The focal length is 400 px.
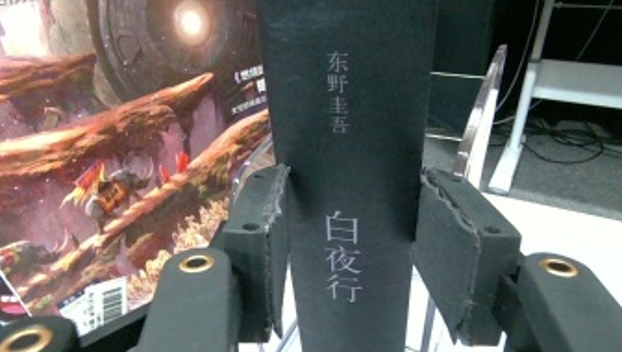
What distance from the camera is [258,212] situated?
0.263ft

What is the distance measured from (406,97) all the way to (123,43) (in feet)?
0.485

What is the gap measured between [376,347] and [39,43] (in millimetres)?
169

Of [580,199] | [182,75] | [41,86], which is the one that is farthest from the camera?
[580,199]

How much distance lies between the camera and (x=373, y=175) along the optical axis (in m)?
0.097

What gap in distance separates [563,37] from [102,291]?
1.903 m

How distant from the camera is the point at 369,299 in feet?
0.395

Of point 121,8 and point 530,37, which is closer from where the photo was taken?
point 121,8

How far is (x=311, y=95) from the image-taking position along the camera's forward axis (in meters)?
0.092

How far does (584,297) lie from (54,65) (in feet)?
0.617

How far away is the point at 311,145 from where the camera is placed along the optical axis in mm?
98

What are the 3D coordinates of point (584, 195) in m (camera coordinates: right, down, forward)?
(1.015, 0.072, 1.459)

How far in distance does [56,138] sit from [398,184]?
14.5 centimetres

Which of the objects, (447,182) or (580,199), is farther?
(580,199)

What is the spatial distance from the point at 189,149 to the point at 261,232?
0.159 metres

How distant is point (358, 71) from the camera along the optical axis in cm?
8.7

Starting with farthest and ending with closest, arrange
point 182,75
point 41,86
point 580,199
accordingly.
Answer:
point 580,199, point 182,75, point 41,86

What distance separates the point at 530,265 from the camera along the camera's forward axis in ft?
0.224

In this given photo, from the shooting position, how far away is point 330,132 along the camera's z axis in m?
0.095

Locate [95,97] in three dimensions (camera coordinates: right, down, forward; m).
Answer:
(-0.093, -0.034, 0.177)

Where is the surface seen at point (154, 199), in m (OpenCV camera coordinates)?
(-0.080, 0.012, 0.207)

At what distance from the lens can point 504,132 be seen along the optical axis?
6.066ft

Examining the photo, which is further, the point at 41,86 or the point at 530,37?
the point at 530,37
